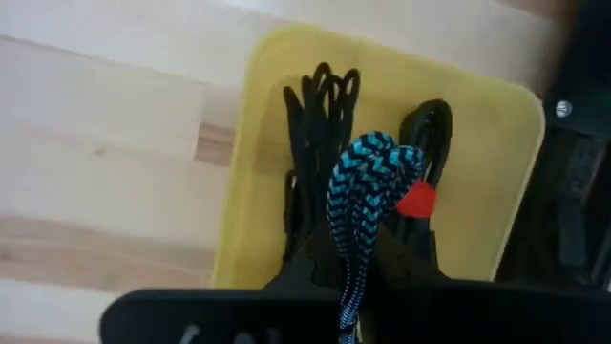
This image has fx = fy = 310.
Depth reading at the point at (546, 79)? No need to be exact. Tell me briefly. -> Looks like 0.21 m.
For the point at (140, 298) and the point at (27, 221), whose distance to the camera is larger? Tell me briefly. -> I'd go with the point at (27, 221).
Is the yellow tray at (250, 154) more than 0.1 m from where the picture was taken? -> Yes
